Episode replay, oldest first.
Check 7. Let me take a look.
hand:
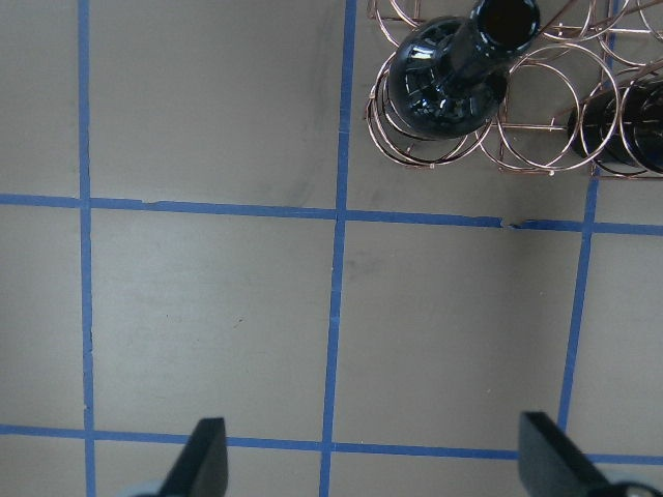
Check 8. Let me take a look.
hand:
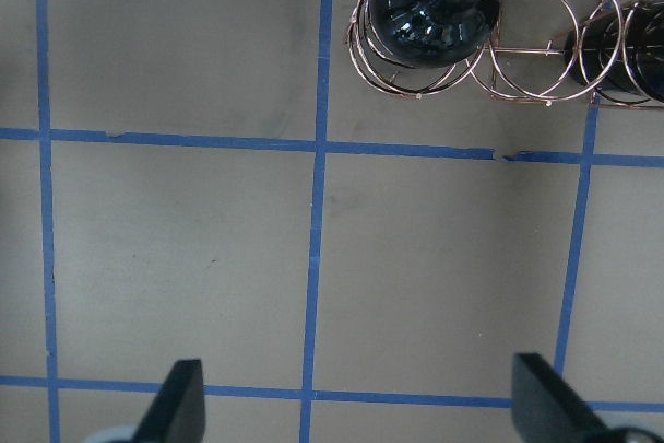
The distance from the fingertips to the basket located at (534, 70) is 14 in.
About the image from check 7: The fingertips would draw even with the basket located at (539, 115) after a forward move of 12 in.
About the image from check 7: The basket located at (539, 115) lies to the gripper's right.
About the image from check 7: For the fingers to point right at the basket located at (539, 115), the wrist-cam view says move up.
